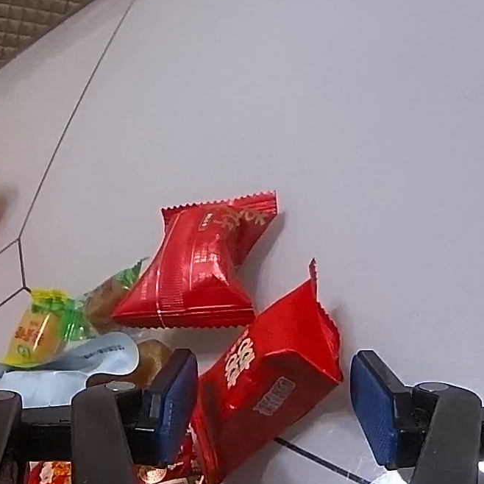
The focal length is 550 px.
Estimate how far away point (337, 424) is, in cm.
16.7
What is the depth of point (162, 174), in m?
0.285
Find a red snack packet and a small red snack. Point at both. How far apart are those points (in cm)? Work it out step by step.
Red snack packet: at (279, 367), depth ≈ 15.1 cm
Small red snack: at (190, 285), depth ≈ 18.6 cm
Gap in the image plane ≈ 3.6 cm
Depth gap = 18.6 − 15.1 = 3.5 cm
Straight-line distance = √(gap in the image plane² + depth gap²) = √(3.6² + 3.5²) = 5.0 cm
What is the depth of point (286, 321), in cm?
15.8
